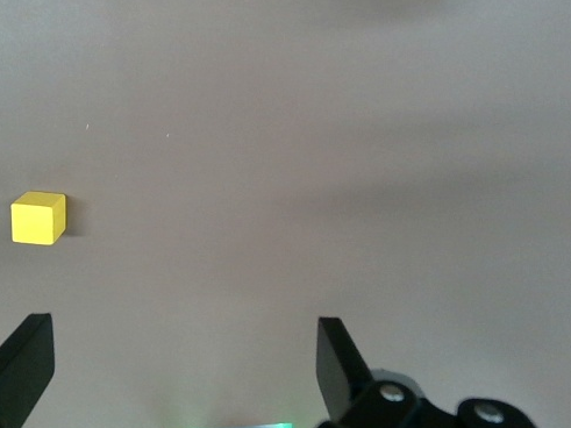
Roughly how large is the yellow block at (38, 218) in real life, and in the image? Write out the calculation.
Actual size ≈ 6.1 cm
Edges: (12, 218), (65, 218)
Size in the image = 65 - 12 = 53 px
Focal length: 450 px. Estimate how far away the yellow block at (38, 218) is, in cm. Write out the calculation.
Distance = focal length · actual size / size in the image = 450 · 6.1 / 53 = 51.8 cm
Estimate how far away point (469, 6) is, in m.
0.512
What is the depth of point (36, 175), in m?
0.565
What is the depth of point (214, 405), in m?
0.655
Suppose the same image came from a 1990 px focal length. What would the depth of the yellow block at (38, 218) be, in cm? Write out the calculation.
Distance = focal length · actual size / size in the image = 1990 · 6.1 / 53 = 229.0 cm
